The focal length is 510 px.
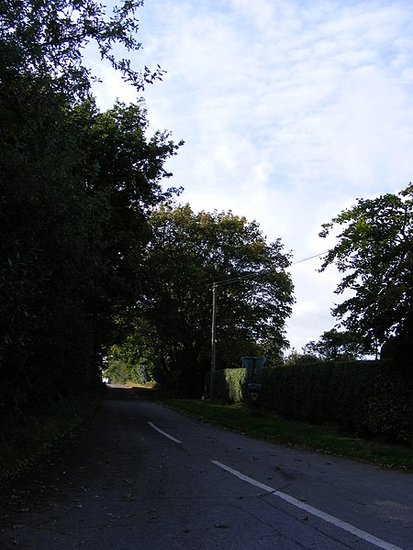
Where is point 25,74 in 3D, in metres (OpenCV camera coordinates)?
(-2.70, -2.98, 7.62)

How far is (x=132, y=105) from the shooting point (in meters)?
18.8

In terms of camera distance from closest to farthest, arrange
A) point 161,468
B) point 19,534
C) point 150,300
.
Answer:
point 19,534 < point 161,468 < point 150,300

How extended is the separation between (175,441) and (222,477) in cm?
575

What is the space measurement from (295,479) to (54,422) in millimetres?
8873

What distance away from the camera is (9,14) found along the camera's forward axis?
22.8 ft

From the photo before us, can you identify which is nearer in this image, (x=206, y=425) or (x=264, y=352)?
(x=206, y=425)

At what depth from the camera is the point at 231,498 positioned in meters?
7.04

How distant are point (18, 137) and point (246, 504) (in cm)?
583

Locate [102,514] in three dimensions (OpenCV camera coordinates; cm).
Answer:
(-126, 290, 620)

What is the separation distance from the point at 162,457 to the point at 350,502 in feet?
16.5

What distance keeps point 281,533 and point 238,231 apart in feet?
135

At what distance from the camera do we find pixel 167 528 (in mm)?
5602

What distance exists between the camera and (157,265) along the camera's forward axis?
2123cm

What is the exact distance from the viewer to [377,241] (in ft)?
60.5

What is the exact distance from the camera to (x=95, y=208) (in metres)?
9.08

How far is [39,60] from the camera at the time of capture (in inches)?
311

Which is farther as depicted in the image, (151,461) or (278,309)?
(278,309)

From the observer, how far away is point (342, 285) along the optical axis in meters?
18.5

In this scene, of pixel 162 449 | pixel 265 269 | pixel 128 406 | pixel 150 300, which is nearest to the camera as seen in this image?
pixel 162 449

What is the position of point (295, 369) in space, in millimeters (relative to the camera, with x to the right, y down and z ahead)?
(3828, 4105, 22125)

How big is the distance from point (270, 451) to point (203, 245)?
3338 centimetres

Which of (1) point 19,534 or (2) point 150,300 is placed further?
(2) point 150,300
